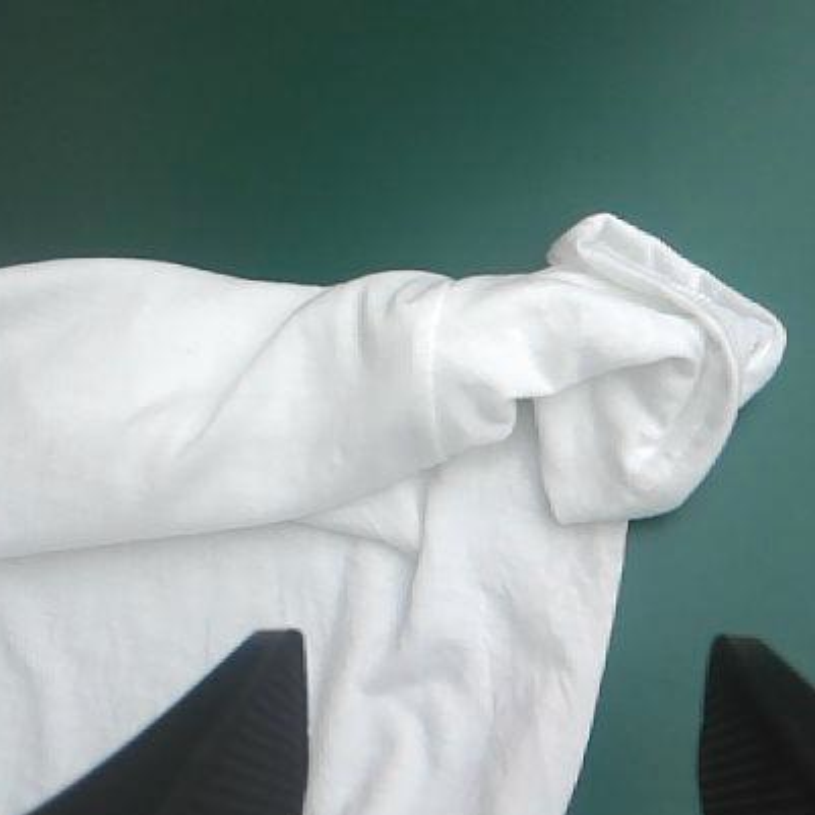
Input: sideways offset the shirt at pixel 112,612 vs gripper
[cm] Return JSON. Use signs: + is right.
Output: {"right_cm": -13.4}
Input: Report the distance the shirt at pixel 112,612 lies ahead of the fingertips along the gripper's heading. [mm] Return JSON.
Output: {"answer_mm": 203}
